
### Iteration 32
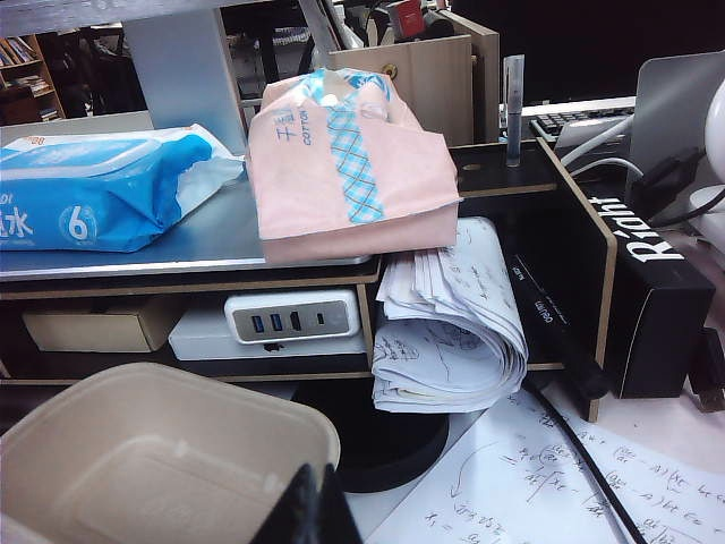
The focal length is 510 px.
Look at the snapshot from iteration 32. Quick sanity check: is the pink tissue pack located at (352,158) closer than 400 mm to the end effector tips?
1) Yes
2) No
1)

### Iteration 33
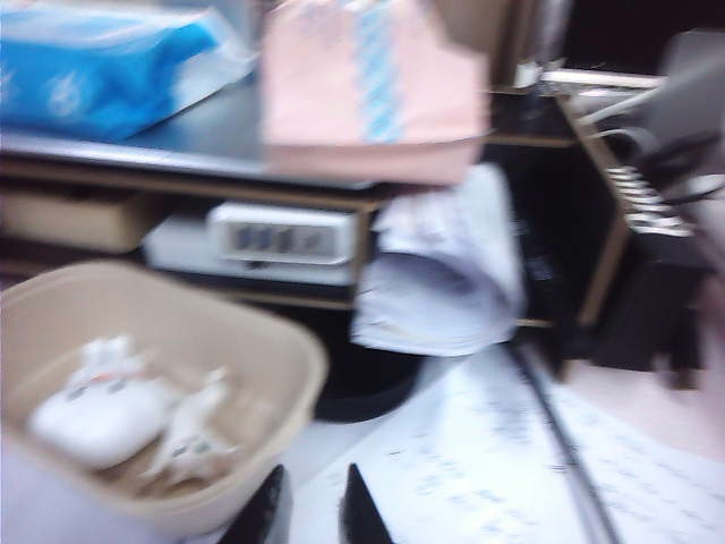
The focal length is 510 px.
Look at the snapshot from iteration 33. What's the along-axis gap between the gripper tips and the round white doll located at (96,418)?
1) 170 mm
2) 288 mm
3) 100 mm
3)
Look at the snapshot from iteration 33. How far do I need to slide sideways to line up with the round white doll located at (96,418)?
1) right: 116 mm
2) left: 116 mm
2)
